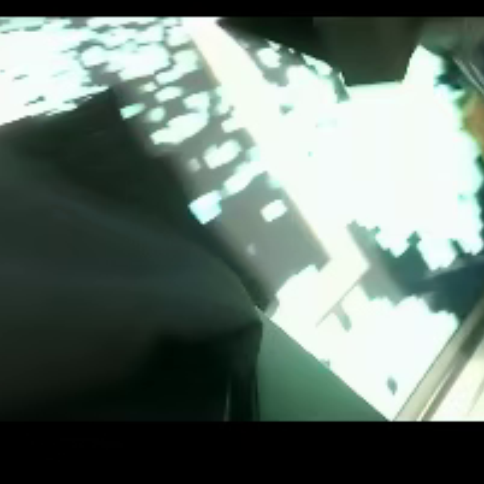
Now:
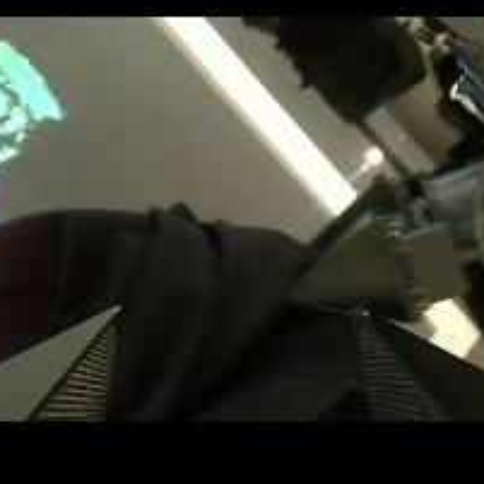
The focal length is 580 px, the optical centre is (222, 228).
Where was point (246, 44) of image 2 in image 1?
out of view
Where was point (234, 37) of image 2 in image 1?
out of view
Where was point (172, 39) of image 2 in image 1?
out of view
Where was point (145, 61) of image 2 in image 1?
out of view
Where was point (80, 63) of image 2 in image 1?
out of view
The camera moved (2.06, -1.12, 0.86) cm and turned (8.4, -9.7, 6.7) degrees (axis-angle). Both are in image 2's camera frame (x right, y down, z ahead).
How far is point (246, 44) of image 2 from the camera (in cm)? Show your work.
In image 1: out of view, so can't triangulate
Estimated depth ≈ 48.1 cm
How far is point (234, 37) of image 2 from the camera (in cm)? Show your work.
In image 1: out of view, so can't triangulate
Estimated depth ≈ 48.0 cm
